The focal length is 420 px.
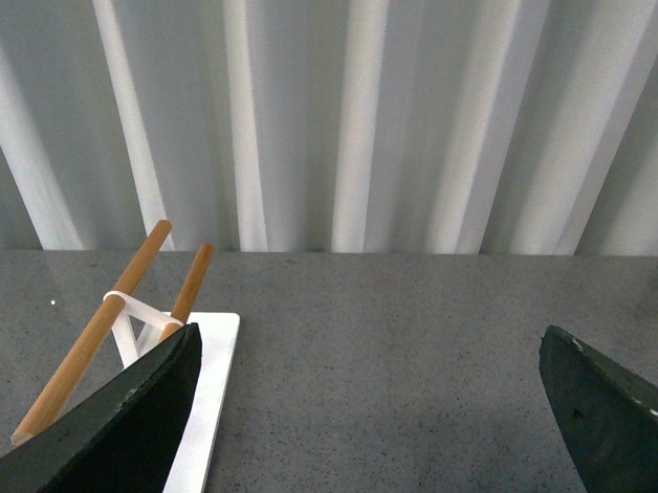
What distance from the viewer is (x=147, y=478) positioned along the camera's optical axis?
0.076 meters

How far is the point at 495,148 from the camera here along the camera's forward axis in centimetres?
58.9

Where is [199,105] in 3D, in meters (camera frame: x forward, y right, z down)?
(0.573, -0.177, -0.193)

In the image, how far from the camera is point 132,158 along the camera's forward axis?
0.563m

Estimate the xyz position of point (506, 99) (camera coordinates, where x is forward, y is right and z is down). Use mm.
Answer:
(549, 233, -193)

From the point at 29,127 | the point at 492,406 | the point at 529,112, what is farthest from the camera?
the point at 529,112

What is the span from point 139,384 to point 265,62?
19.65 inches

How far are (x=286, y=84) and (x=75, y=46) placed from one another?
0.871 ft

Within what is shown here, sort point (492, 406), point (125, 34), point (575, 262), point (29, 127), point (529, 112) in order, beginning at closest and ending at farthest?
point (492, 406)
point (125, 34)
point (29, 127)
point (529, 112)
point (575, 262)

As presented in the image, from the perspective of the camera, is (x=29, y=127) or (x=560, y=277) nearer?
(x=29, y=127)

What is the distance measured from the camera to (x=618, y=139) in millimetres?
584

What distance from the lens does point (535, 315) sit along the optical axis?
21.59 inches

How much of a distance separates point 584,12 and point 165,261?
0.652 m

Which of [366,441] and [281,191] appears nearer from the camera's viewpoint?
[366,441]

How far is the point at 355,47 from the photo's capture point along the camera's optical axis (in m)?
0.515

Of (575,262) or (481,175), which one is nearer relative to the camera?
(481,175)

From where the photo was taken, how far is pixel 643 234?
2.315 ft

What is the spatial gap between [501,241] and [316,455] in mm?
518

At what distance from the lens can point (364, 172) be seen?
59.4cm

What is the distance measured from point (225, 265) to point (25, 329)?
0.256 meters

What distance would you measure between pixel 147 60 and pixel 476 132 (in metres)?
0.431

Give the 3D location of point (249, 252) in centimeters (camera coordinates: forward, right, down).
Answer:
(65.8, -12.4, 1.0)

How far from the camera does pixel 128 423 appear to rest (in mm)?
69
